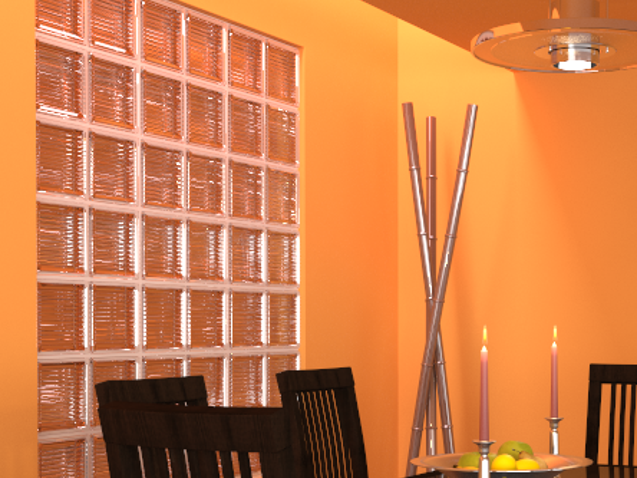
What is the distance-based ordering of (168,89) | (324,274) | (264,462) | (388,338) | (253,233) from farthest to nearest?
(388,338) → (324,274) → (253,233) → (168,89) → (264,462)

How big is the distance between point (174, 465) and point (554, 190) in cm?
263

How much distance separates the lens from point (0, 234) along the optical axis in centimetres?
278

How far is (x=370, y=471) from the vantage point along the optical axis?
13.4 ft

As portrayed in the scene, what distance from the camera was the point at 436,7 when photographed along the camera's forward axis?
10.9 ft

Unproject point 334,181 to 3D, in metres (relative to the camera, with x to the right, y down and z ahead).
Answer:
(0.05, -0.17, 3.95)

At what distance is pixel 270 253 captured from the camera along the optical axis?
3.67 metres

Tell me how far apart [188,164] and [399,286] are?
1.16 metres

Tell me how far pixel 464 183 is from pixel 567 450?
0.91 metres

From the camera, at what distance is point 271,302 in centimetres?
367

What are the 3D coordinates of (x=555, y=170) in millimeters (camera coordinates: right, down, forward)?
(752, -221, 4018)

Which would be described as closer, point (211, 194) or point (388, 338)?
point (211, 194)

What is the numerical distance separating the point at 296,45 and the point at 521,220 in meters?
0.91

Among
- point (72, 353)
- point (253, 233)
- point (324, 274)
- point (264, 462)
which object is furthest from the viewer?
point (324, 274)

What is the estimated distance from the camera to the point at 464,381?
13.6ft

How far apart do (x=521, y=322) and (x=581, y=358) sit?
0.77 feet

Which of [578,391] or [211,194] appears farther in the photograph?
[578,391]

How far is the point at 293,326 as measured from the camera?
3753 millimetres

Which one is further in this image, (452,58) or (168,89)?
(452,58)

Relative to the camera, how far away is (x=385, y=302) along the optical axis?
4.20 metres

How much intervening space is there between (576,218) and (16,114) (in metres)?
1.84

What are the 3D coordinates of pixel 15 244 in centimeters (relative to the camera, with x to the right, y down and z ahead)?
(-64, 2, 281)

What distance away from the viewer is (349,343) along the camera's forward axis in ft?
13.1
